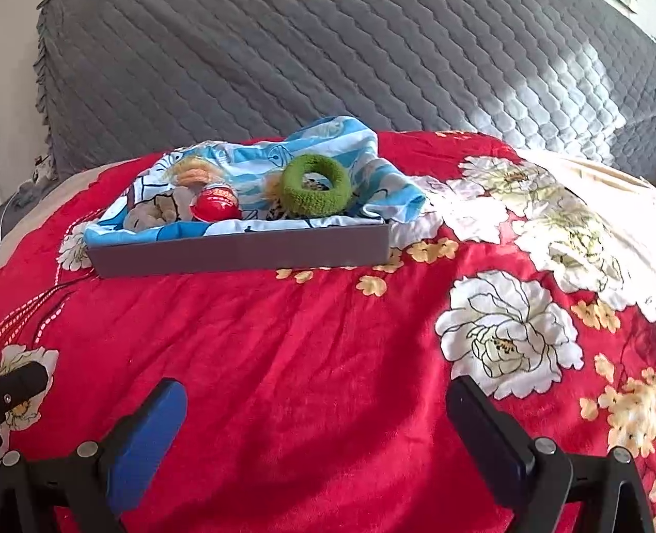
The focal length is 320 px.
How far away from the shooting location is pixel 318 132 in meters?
0.404

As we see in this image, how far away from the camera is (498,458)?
0.215ft

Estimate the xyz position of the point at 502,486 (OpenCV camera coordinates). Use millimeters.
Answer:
(48, 58, 60)

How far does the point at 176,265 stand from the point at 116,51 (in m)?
0.665

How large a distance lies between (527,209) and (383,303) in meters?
0.225

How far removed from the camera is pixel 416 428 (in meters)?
0.142

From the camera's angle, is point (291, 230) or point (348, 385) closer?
point (348, 385)

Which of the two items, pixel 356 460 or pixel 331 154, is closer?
pixel 356 460

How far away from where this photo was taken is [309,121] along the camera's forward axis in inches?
24.08

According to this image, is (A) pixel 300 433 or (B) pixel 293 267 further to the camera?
(B) pixel 293 267

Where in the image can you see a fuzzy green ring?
(316, 186)

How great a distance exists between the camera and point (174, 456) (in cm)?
13.5

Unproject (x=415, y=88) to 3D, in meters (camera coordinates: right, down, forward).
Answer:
(0.184, -0.377, 0.576)

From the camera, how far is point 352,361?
0.184 meters

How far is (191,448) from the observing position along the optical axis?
14.1 cm

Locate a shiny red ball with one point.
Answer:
(217, 204)

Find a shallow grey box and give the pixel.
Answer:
(244, 253)

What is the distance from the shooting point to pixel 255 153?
16.29 inches

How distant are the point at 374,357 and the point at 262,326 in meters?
0.078

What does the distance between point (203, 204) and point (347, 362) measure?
0.204 metres
